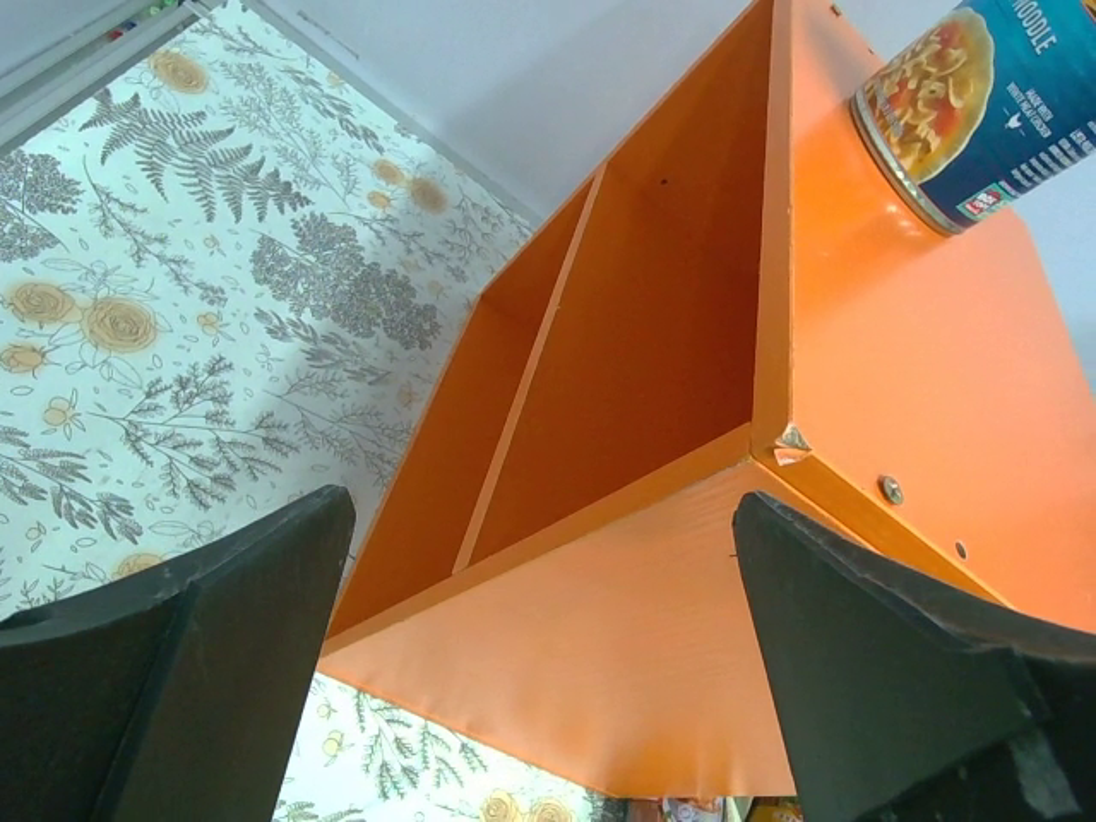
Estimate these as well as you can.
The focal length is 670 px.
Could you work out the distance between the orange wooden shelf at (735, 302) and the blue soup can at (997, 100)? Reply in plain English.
In the real scene, the orange wooden shelf at (735, 302) and the blue soup can at (997, 100) are separated by 0.25 metres, point to point.
